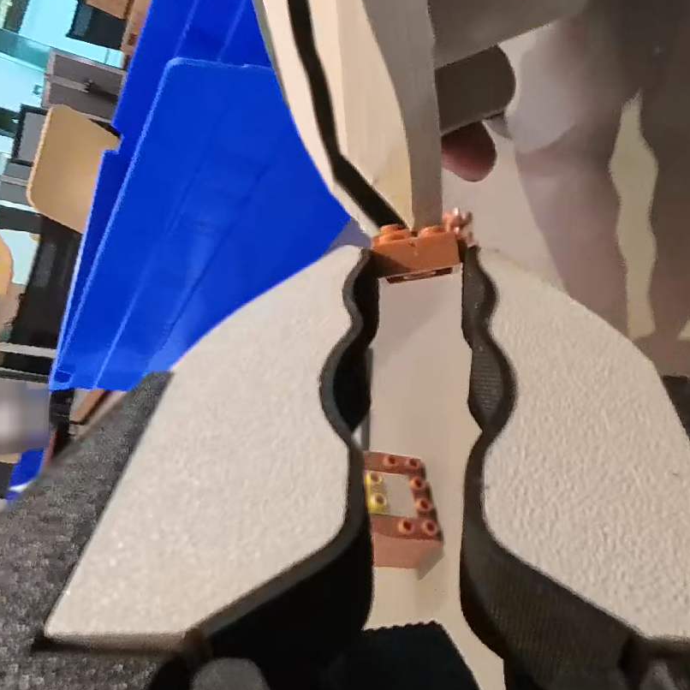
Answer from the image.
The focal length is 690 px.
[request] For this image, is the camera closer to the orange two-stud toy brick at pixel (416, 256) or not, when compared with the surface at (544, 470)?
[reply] No.
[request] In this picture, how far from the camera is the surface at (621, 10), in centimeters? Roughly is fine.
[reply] About 19 centimeters.
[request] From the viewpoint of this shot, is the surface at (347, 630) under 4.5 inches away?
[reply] Yes.
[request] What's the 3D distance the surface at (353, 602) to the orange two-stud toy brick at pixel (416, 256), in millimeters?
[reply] About 68 millimeters.
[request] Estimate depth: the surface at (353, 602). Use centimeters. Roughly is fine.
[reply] About 8 centimeters.
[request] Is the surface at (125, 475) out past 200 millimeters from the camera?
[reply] No.
